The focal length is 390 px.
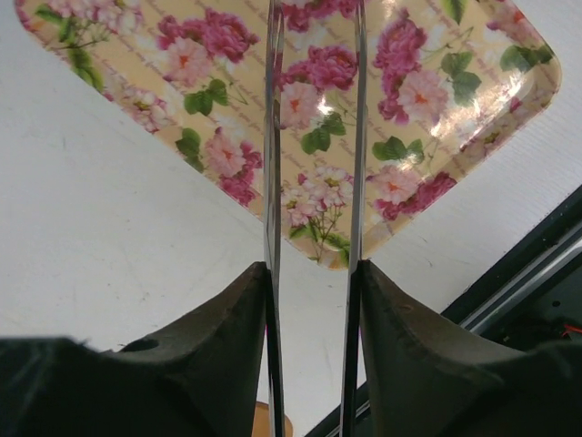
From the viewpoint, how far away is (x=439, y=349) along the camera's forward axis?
0.224 feet

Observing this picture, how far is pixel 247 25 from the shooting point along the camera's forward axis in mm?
253

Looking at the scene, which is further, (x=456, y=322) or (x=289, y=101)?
(x=456, y=322)

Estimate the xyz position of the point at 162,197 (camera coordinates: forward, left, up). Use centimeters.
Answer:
(33.5, 10.7, 1.8)

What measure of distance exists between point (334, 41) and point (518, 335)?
0.28 meters

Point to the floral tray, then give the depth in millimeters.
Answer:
[203, 100], 283 millimeters

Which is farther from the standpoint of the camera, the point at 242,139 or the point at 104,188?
the point at 104,188

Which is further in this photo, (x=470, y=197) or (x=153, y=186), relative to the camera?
(x=153, y=186)

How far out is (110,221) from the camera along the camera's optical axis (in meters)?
0.36

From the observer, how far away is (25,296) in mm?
428

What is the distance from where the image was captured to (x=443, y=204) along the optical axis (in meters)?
0.29

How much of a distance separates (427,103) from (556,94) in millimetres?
75

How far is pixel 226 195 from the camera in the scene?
1.057 ft

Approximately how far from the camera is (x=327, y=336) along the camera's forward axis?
37.9 centimetres

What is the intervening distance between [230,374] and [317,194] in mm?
229

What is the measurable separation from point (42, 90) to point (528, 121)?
1.134 feet

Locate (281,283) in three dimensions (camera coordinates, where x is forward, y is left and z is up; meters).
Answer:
(0.357, 0.008, -0.059)

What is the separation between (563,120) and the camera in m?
0.25
